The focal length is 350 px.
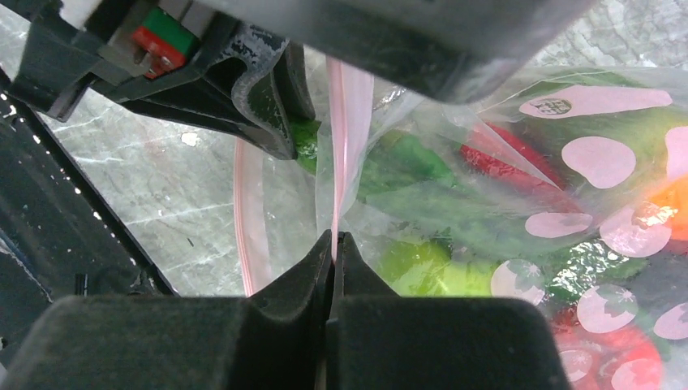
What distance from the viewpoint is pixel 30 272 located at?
237 mm

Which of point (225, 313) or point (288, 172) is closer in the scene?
point (225, 313)

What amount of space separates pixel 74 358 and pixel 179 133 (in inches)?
8.91

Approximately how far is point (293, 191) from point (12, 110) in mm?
188

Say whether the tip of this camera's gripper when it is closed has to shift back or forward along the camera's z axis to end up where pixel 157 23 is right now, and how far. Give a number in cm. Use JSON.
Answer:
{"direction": "back", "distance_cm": 8.9}

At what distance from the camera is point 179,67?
69mm

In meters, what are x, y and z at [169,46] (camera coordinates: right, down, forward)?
(-0.032, -0.026, 0.063)

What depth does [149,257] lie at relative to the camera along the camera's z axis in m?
0.243

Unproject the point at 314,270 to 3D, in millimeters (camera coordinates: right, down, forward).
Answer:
(-10, 21, 97)

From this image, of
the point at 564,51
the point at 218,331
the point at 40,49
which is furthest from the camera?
the point at 564,51

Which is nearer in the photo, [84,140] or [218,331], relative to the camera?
[218,331]

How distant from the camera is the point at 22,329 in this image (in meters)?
0.243

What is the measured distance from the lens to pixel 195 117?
147mm

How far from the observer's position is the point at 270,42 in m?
0.071

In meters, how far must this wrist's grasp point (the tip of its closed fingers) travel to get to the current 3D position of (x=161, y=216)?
0.152

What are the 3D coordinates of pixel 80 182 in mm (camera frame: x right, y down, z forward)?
(-181, -7, 234)

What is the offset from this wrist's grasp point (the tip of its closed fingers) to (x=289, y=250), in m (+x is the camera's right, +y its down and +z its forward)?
(-0.037, 0.021, 0.096)

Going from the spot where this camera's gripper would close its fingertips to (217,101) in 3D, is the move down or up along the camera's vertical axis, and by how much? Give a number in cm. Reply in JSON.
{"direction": "up", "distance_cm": 5.3}

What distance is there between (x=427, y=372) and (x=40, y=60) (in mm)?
106

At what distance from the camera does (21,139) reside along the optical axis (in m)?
0.228

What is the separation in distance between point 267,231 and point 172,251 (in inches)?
2.67

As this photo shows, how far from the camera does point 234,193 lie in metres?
0.236

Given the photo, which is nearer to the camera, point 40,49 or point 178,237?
point 40,49

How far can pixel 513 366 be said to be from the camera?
0.029 meters

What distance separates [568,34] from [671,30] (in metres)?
0.069

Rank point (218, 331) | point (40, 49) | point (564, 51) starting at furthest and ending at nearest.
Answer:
point (564, 51) > point (40, 49) > point (218, 331)
